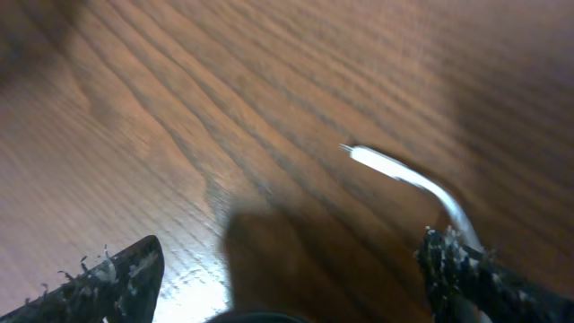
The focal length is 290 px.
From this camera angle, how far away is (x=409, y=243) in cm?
10.8

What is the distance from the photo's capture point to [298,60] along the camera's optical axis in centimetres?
13.3

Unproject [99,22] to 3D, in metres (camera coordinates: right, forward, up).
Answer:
(-0.103, 0.160, 0.076)

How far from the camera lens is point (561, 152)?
0.106 metres

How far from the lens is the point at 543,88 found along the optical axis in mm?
112

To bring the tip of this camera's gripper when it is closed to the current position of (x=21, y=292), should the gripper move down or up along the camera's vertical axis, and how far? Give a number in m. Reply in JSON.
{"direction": "down", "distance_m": 0.026}

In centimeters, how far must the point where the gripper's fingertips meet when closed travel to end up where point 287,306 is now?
2.7

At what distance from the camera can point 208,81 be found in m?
0.140

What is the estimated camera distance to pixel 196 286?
0.390 feet

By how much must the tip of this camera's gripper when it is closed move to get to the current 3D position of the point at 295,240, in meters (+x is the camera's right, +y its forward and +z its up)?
(0.005, 0.021, 0.003)

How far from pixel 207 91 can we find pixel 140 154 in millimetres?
44

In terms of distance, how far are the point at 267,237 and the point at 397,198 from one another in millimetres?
54

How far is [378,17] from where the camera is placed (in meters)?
0.131

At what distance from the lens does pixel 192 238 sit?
12.4 cm

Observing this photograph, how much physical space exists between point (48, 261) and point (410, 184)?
0.164 meters

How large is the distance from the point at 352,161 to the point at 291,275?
5.1 centimetres

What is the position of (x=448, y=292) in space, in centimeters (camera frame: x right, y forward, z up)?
(4.9, 8.6, -4.0)

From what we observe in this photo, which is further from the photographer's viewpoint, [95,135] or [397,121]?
[95,135]

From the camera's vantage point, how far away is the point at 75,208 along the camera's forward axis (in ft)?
0.450

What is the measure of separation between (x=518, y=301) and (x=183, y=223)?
11.4 centimetres

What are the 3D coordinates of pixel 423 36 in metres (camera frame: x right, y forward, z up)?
(0.060, 0.125, 0.054)

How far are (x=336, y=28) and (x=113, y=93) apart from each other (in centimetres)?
11.6

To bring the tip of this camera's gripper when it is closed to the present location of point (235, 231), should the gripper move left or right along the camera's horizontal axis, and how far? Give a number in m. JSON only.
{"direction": "left", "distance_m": 0.020}

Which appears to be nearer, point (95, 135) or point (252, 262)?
point (252, 262)
